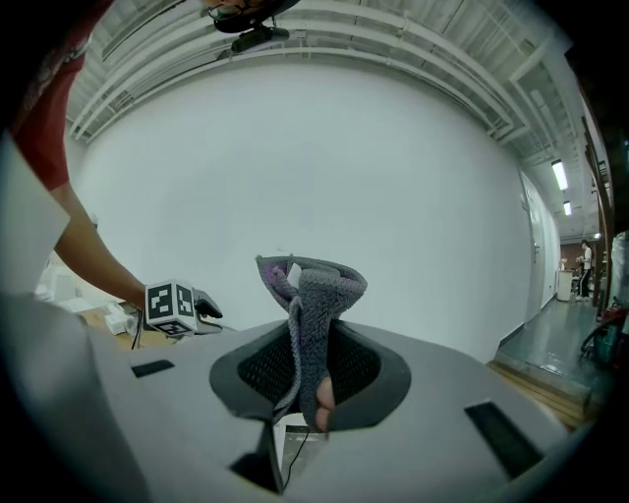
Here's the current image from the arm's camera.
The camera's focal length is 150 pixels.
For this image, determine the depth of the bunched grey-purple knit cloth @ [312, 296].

Approx. 8.8 cm

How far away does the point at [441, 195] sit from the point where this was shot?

Approx. 65.3 cm

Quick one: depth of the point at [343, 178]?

Approx. 62.1 cm

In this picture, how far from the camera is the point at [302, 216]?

Approx. 59.5 cm

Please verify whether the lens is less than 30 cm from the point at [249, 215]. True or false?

False

